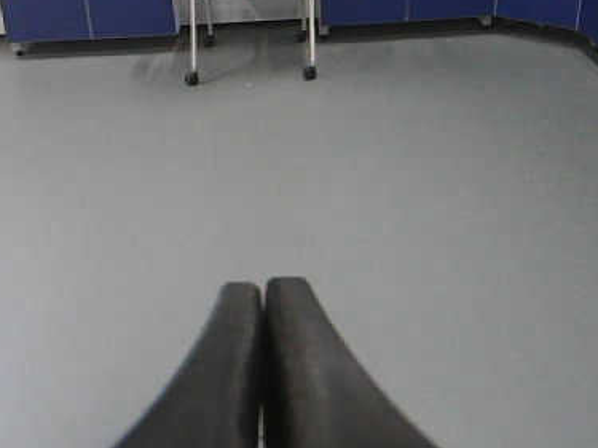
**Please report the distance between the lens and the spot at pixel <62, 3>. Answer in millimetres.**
It's 3353mm away.

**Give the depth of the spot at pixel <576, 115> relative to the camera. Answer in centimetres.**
It's roughly 267.5cm from the lens.

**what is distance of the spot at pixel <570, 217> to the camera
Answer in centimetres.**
About 210.4cm from the camera.

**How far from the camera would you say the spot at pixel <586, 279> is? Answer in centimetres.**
186.8cm from the camera.

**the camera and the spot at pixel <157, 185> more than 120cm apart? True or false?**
True.

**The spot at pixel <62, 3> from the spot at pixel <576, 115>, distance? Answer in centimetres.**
217.6cm

